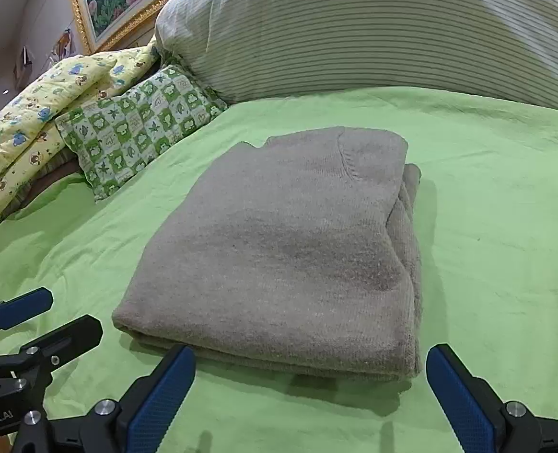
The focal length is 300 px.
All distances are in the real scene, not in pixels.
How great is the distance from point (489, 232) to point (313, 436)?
22.1cm

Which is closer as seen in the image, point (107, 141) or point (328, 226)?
point (328, 226)

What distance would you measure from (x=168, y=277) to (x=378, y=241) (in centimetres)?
14.4

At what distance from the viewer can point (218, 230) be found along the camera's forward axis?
216mm

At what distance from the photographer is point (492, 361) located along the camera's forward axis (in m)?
0.137

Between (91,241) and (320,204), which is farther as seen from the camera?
(91,241)

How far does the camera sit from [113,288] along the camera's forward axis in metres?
0.281

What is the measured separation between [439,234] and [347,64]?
1.217ft

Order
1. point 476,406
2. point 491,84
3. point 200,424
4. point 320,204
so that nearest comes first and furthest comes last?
point 476,406 → point 200,424 → point 320,204 → point 491,84

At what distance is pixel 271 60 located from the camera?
511mm

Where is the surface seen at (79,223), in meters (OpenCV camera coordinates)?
(-0.380, -0.019, 0.472)

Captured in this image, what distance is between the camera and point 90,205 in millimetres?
523

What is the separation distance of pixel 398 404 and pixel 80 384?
0.800 feet

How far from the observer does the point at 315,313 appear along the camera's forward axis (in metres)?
0.154

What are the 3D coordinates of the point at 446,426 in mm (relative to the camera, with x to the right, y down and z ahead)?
(90, 107, 115)

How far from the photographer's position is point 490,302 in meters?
0.169

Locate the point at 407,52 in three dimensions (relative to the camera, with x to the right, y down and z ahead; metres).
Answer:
(0.196, -0.292, 0.390)

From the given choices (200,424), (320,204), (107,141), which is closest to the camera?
(200,424)

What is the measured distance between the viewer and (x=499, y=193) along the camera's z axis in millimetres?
248

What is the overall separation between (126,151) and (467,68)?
0.642 metres

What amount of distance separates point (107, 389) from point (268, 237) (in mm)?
171

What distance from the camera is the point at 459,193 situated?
0.263m

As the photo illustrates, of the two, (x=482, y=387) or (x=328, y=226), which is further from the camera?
(x=328, y=226)
